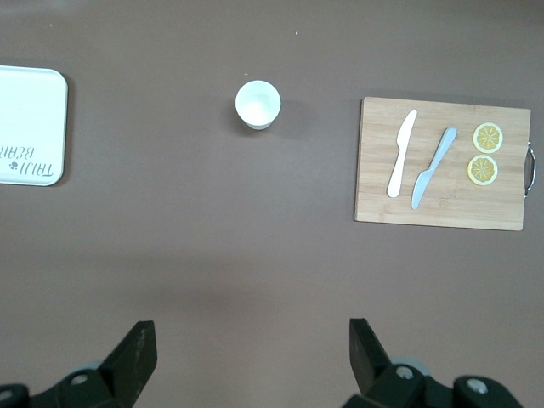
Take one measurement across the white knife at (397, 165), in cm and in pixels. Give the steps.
Real size ~ 16.7 cm
Opposite edges: (391, 196), (410, 111)
Size in the image = sqrt((410 - 391)**2 + (196 - 111)**2) = 87 px
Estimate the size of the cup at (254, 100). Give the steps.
Real size ~ 7.7 cm
Opposite edges: (241, 87), (274, 119)
Size in the image = sqrt((274 - 241)**2 + (119 - 87)**2) = 46 px
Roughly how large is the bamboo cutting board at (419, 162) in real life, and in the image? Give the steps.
Real size ~ 32.5 cm
Opposite edges: (359, 158), (523, 170)
Size in the image = sqrt((523 - 359)**2 + (170 - 158)**2) = 164 px
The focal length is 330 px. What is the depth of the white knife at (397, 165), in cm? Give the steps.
Distance = focal length * real size / size in the image = 330 * 16.7 / 87 = 63.3 cm
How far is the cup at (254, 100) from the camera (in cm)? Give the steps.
Distance = focal length * real size / size in the image = 330 * 7.7 / 46 = 55.2 cm
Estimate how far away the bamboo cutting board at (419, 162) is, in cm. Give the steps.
Distance = focal length * real size / size in the image = 330 * 32.5 / 164 = 65.4 cm
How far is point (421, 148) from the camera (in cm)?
62.9
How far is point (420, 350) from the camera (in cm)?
64.6
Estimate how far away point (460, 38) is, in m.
0.642
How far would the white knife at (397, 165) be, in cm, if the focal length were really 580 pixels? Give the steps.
Distance = focal length * real size / size in the image = 580 * 16.7 / 87 = 111.3 cm
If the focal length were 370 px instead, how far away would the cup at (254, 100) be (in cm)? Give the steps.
Distance = focal length * real size / size in the image = 370 * 7.7 / 46 = 61.9 cm
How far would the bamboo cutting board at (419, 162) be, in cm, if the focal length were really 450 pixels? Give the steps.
Distance = focal length * real size / size in the image = 450 * 32.5 / 164 = 89.2 cm
